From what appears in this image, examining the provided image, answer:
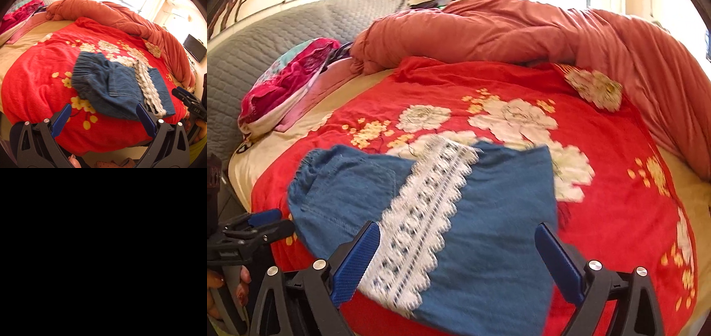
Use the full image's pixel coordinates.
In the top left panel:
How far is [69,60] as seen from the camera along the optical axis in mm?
191

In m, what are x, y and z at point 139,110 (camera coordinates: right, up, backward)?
(0.048, -0.037, -0.094)

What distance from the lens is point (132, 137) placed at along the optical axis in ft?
0.48

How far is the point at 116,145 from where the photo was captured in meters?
0.13

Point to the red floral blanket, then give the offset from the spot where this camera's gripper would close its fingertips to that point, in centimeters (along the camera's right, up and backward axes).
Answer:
(39, 80), offset (-13.7, 4.0, 0.1)

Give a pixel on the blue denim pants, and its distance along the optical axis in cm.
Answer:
(116, 85), 15.4 cm

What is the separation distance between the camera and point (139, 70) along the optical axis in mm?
246

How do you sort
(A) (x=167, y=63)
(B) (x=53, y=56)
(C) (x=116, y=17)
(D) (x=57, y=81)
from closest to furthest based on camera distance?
(D) (x=57, y=81), (B) (x=53, y=56), (C) (x=116, y=17), (A) (x=167, y=63)

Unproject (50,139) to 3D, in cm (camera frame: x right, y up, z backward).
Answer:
(-4.0, -4.4, -3.9)

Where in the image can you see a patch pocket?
[122, 82]

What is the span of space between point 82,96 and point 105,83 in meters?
0.05

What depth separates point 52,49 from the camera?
0.651 ft

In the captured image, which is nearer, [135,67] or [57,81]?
[57,81]

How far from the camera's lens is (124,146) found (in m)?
0.14

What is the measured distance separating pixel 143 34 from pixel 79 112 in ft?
2.35

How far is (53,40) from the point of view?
23.6 centimetres

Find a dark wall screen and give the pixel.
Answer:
(194, 48)

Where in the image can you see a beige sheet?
(15,52)

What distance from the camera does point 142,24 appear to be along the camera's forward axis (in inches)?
19.71

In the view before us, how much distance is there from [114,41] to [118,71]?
0.33m

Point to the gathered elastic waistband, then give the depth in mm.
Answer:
[80,72], 132 mm

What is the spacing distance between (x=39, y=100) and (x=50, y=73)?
0.07 metres

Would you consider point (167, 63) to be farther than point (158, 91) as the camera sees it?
Yes
